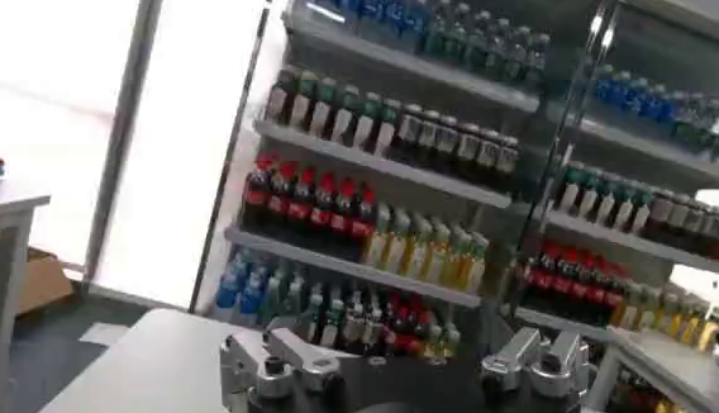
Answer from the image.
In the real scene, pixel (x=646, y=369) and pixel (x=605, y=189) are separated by 2 ft, point to point.
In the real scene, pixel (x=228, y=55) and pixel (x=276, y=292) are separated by 4 ft, point to point.
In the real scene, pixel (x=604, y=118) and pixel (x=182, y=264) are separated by 6 ft, point to point.
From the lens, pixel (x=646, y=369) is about 4 ft away.
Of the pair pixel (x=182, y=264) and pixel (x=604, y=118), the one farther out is pixel (x=182, y=264).
